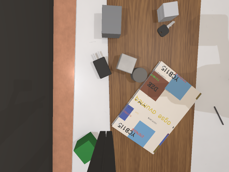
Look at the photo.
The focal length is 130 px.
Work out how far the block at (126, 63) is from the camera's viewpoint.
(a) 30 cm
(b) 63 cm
a
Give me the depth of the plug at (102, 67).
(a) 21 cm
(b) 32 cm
b
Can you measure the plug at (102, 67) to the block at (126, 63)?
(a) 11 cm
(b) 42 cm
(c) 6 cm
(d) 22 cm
c
